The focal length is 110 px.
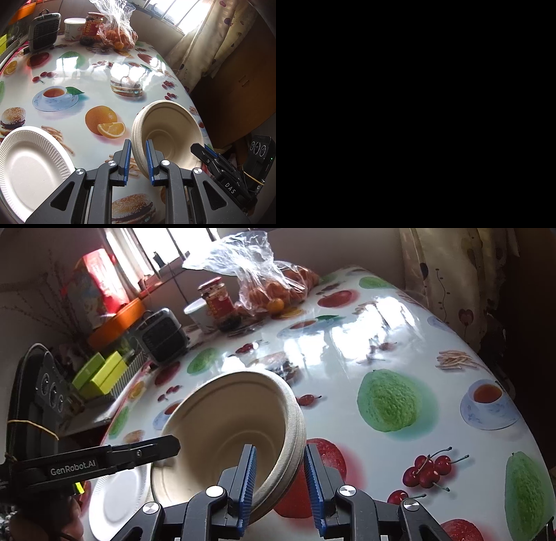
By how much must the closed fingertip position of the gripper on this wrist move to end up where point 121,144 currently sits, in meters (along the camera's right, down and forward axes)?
(-0.029, 0.018, 0.061)

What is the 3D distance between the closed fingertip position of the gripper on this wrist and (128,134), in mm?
79

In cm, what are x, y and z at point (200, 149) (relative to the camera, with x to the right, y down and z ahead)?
(10.1, 5.4, 14.2)

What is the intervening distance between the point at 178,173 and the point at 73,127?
175 mm

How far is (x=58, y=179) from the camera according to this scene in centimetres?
9.8

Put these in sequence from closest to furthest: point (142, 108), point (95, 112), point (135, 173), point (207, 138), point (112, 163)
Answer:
1. point (112, 163)
2. point (135, 173)
3. point (95, 112)
4. point (142, 108)
5. point (207, 138)

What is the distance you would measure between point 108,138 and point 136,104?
114mm

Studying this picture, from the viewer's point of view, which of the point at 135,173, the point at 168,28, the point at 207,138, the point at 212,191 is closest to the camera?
the point at 212,191

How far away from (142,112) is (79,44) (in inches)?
15.00

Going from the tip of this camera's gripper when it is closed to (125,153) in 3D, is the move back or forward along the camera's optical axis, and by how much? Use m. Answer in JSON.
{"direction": "back", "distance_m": 0.037}

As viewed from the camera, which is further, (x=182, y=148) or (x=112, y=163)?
(x=182, y=148)

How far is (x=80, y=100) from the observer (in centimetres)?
19.6

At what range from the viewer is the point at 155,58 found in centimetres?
46.7

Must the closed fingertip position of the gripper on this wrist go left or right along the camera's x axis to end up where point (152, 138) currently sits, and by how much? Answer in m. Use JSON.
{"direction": "right", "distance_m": 0.026}

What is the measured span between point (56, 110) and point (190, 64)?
2.162 feet

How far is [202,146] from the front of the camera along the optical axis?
0.471ft

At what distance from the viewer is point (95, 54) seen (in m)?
0.29

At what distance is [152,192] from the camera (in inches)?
6.44

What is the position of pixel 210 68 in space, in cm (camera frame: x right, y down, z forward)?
(67.2, -43.8, 73.5)

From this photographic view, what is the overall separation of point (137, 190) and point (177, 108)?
164 mm

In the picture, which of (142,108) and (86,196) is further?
(142,108)

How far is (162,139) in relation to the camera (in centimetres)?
18.8

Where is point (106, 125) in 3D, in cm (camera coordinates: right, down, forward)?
(-5.8, 2.0, 19.7)

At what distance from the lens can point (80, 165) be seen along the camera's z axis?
13.8 cm

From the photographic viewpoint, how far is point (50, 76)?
18.1 centimetres

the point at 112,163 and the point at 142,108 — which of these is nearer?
the point at 112,163

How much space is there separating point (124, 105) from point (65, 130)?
13.9 cm
